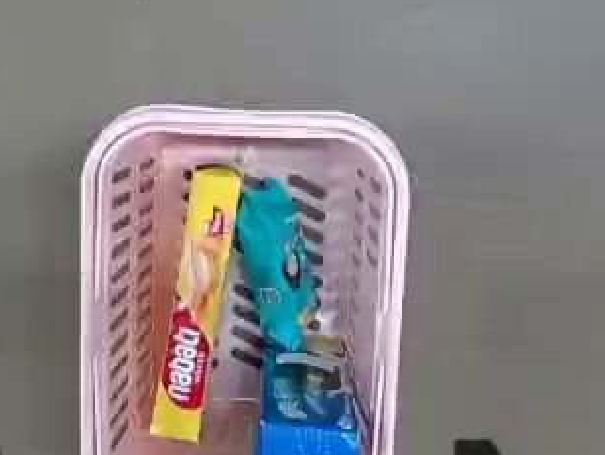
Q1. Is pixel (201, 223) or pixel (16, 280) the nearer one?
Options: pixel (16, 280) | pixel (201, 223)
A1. pixel (201, 223)

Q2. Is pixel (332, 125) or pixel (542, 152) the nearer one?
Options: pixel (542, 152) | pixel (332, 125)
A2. pixel (332, 125)

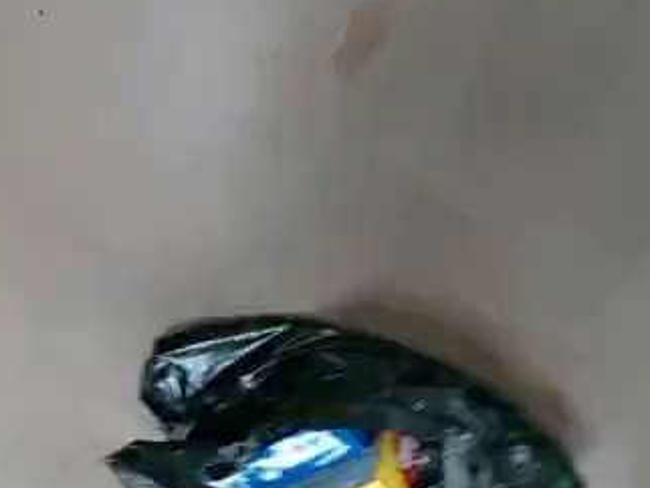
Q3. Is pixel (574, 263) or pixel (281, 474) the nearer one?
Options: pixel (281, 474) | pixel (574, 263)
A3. pixel (574, 263)

